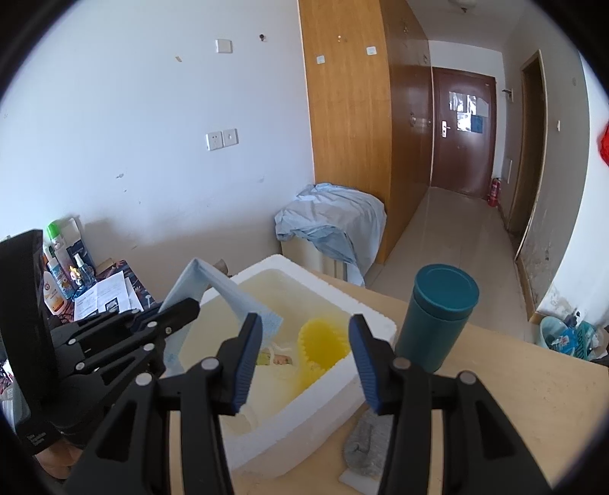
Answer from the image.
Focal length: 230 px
the white foam box at pixel 305,413 camera depth (m): 0.13
pixel 257,246 or pixel 415,265 in front: pixel 257,246
measured depth of pixel 375,120 (m): 1.22
nearest to cam (pixel 226,85|pixel 447,184): pixel 226,85
depth to pixel 319,122 (m): 1.43
camera-to-pixel 364,221 distance (m): 1.35
Euclidean distance the white foam box at pixel 305,413 to pixel 447,184 (m): 4.03
